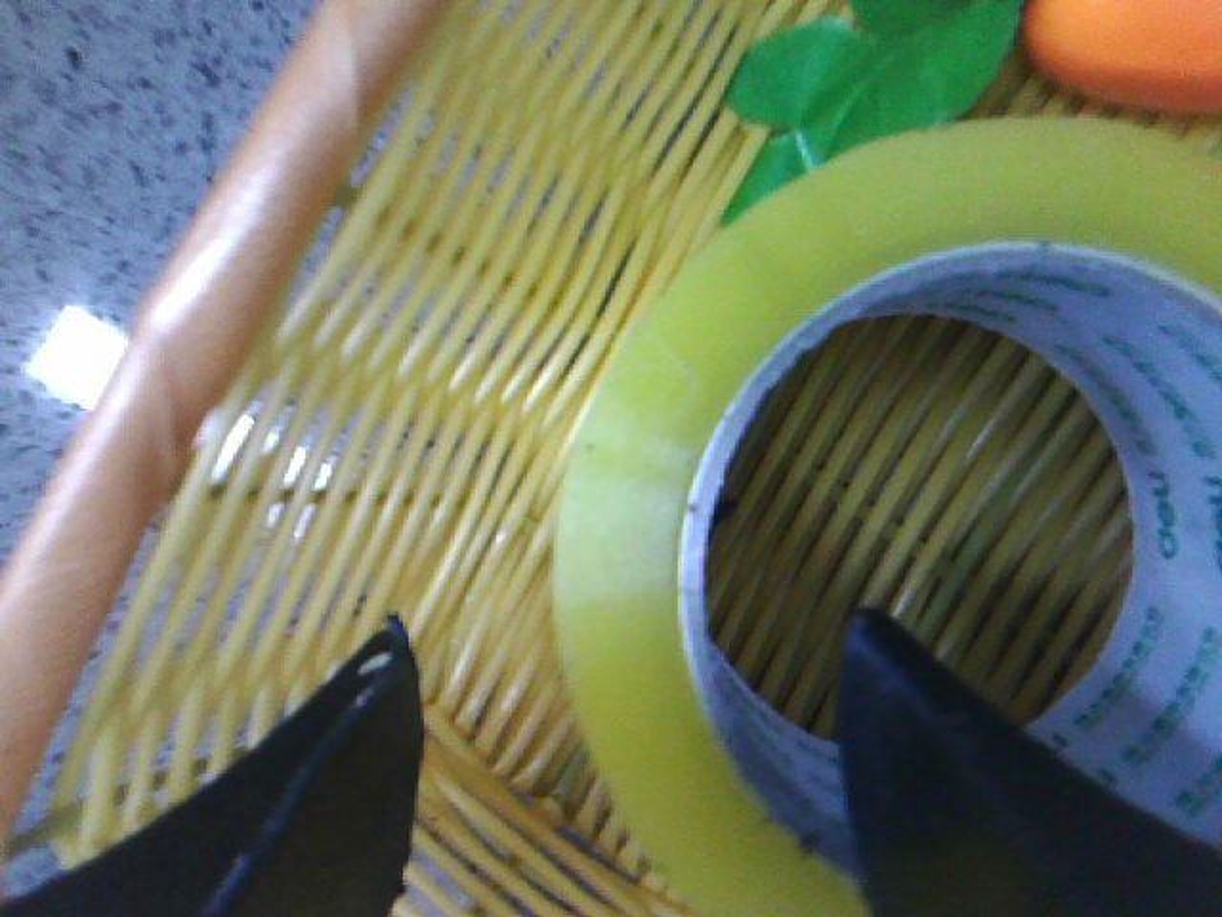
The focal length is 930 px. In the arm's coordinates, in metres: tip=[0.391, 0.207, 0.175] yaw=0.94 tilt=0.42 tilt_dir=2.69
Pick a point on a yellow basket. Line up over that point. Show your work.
Yellow basket: pixel (371, 476)
Where the gripper would land: (623, 692)
Offset right in the picture ~ -0.041 m
Offset up in the picture ~ 0.029 m
Picture right, in the arm's axes = (cos(yaw), sin(yaw)) = (cos(0.94), sin(0.94)) = (0.590, 0.808)
Picture up, in the arm's axes = (-sin(yaw), cos(yaw)) = (-0.808, 0.590)
Move = offset right * picture right + offset up * picture up = -0.041 * (0.590, 0.808) + 0.029 * (-0.808, 0.590) = (-0.048, -0.016) m
Target = tip + move = (0.391, 0.207) + (-0.048, -0.016) = (0.343, 0.191) m
Distance to move = sqrt((-0.048)**2 + (-0.016)**2) = 0.051 m
Lined up to begin with (within 0.02 m)? 0.051 >= 0.02, so no
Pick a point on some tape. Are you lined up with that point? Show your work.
Tape: pixel (1066, 237)
Where the gripper would land: (623, 692)
Offset right in the picture ~ 0.057 m
Offset up in the picture ~ 0.055 m
Picture right, in the arm's axes = (cos(yaw), sin(yaw)) = (cos(0.94), sin(0.94)) = (0.590, 0.808)
Picture up, in the arm's axes = (-sin(yaw), cos(yaw)) = (-0.808, 0.590)
Move = offset right * picture right + offset up * picture up = 0.057 * (0.590, 0.808) + 0.055 * (-0.808, 0.590) = (-0.011, 0.079) m
Target = tip + move = (0.391, 0.207) + (-0.011, 0.079) = (0.380, 0.286) m
Distance to move = sqrt((-0.011)**2 + 0.079**2) = 0.080 m
Lined up (within 0.02 m)? 0.080 >= 0.02, so no
